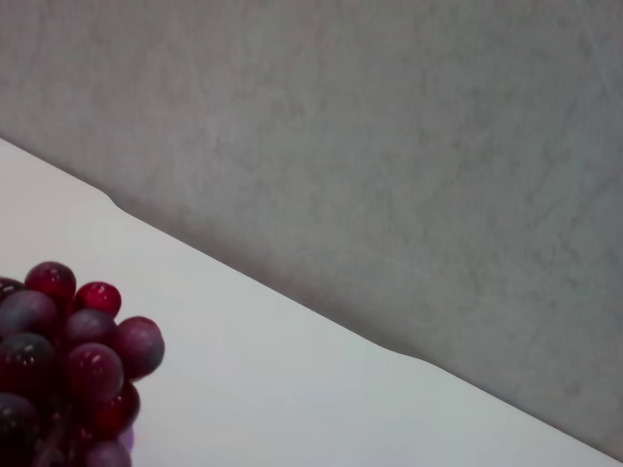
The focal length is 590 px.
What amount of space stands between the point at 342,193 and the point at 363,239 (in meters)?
0.05

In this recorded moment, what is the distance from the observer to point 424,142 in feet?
1.84

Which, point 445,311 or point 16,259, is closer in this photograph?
point 16,259

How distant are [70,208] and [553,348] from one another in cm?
49.8

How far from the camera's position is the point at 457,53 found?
0.54m

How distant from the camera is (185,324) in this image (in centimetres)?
47.1

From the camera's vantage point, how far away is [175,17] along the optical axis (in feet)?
2.10

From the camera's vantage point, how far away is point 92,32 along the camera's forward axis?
0.68 meters

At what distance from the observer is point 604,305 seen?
52.7cm

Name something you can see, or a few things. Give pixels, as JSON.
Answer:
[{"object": "grape", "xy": [72, 361]}]

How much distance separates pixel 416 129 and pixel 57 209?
0.37m

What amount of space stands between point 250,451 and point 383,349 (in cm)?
25.5

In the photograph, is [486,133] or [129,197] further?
[129,197]

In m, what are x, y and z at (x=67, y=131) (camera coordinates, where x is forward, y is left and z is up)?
(0.722, 0.304, 0.125)

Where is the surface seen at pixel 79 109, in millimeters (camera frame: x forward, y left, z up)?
(710, 285, 150)

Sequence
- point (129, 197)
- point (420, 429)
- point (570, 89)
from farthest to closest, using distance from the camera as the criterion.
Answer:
point (129, 197), point (570, 89), point (420, 429)

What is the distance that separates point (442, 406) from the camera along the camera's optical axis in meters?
0.52

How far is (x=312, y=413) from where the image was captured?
1.372ft
